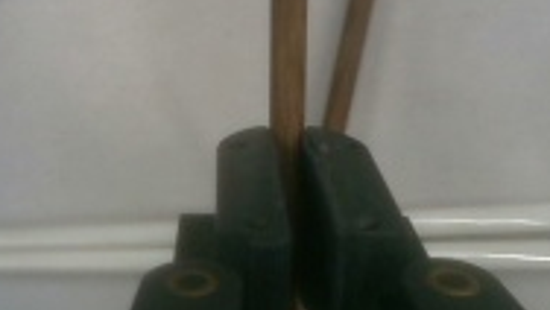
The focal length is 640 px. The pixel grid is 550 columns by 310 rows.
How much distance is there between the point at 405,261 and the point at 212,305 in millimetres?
23

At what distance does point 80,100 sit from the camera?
0.159 metres

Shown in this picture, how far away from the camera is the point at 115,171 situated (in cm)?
15.8

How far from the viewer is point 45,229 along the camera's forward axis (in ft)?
0.513

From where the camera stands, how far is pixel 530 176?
166 millimetres

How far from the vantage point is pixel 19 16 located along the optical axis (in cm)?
15.9

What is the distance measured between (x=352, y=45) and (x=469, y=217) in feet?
0.172

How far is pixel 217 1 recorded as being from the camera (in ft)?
0.534

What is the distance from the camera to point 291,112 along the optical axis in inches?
3.68

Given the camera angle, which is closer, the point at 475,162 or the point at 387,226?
the point at 387,226

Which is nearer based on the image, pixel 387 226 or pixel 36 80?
pixel 387 226

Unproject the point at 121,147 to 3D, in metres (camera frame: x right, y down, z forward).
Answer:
(-0.039, -0.002, 0.159)

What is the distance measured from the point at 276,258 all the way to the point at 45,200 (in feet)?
0.342

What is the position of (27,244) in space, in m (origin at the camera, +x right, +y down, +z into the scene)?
(-0.062, 0.022, 0.156)

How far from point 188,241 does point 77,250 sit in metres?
0.088

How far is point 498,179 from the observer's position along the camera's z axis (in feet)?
0.542

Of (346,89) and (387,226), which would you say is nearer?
(387,226)

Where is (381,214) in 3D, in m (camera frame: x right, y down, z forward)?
(0.012, 0.007, 0.076)

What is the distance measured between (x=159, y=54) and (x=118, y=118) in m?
0.019

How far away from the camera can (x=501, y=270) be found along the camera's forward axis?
164mm

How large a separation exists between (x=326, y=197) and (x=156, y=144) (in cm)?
8.8
